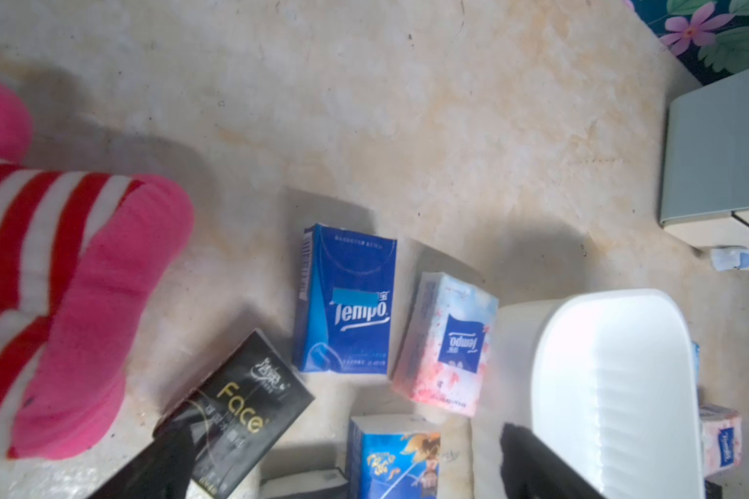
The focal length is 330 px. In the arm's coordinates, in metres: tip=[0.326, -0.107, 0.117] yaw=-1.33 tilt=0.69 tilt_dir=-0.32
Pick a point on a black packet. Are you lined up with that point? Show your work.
Black packet: pixel (248, 401)
Going straight down, the gripper lands at: (290, 378)
Error right in the image ~ -0.020 m
Error up in the image ~ -0.007 m
Image right, in the arm's axes = (cos(yaw), sin(yaw)) = (cos(-1.33), sin(-1.33)) = (0.238, -0.971)
Image up, in the arm's axes = (-sin(yaw), cos(yaw)) = (0.971, 0.238)
Move = error right * image right + error up * image up = -0.020 * (0.238, -0.971) + (-0.007) * (0.971, 0.238) = (-0.012, 0.018) m
Goal = tip + move = (0.326, -0.107) + (-0.012, 0.018) = (0.314, -0.089) m
Distance to move = sqrt((-0.012)**2 + 0.018**2) = 0.022 m
Lined up (within 0.02 m)? 0.022 >= 0.02, so no
